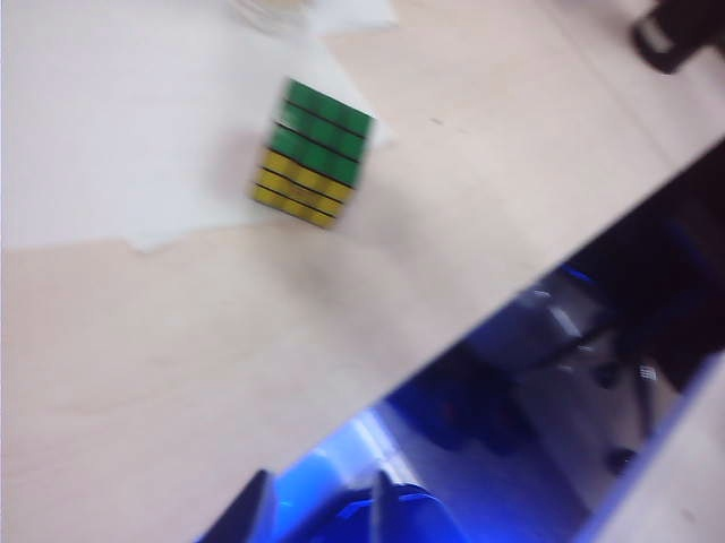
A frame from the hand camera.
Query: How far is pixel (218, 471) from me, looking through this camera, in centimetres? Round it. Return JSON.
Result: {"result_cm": 28}
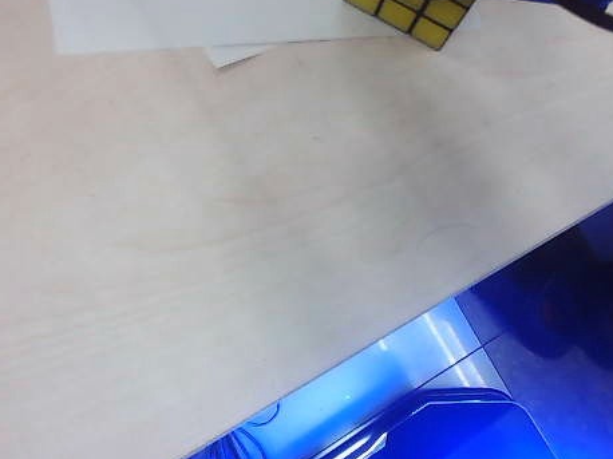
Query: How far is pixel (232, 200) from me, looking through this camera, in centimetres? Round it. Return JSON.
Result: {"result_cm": 29}
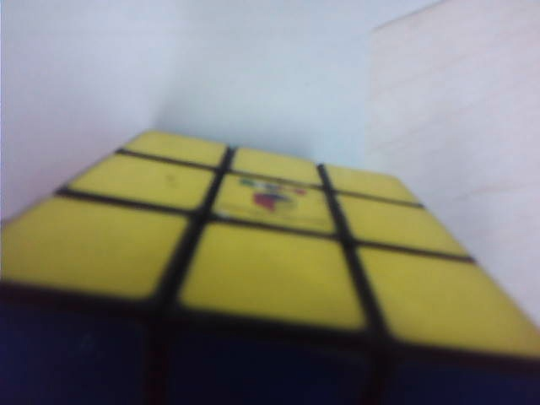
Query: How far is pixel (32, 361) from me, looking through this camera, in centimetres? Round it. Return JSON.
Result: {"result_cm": 4}
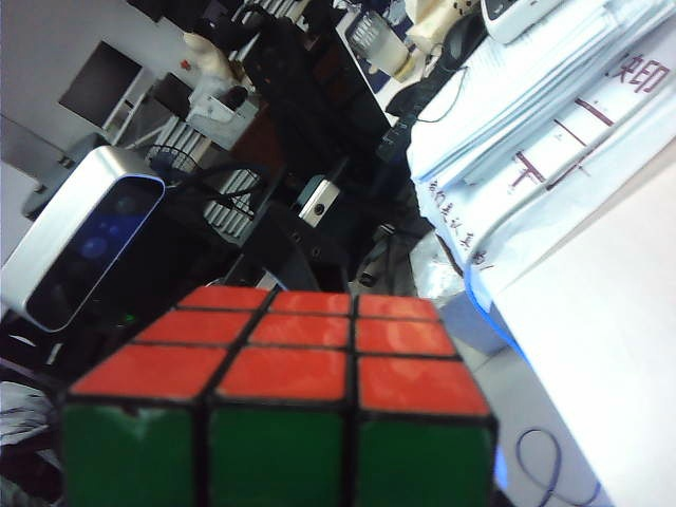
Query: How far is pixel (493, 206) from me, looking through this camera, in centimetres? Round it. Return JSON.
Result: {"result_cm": 60}
